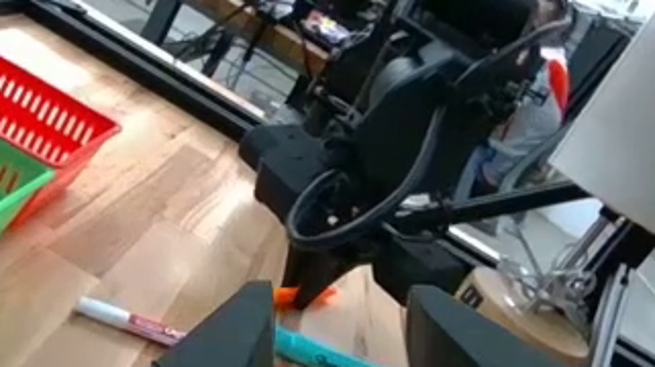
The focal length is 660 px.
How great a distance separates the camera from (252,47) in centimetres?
178.1

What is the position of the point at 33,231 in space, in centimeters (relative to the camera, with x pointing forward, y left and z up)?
(40.3, 18.4, -3.0)

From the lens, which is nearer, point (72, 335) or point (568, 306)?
point (72, 335)

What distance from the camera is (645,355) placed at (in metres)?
0.857

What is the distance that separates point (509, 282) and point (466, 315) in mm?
674

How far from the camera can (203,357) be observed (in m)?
0.075

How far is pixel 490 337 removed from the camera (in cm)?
8.6

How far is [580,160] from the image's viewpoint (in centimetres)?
63.5

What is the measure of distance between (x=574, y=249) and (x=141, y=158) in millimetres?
450

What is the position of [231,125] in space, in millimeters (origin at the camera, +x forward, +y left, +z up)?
(764, 112, 67)

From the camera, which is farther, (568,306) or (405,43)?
(568,306)

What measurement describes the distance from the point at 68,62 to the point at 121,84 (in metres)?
0.060

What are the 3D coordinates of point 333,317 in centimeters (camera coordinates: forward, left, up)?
(52.7, -0.4, -10.7)

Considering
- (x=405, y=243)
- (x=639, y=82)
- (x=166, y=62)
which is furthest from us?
(x=166, y=62)

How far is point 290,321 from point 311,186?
132 mm

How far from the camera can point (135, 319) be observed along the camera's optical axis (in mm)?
373

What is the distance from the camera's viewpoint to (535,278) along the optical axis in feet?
2.391

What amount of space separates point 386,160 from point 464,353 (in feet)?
0.950

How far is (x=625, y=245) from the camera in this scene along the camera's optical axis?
0.707 meters

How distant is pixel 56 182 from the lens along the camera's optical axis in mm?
397

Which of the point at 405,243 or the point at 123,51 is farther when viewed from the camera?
the point at 123,51

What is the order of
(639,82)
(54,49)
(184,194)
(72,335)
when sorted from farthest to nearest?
(54,49)
(639,82)
(184,194)
(72,335)

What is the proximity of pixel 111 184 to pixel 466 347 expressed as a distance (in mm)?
466
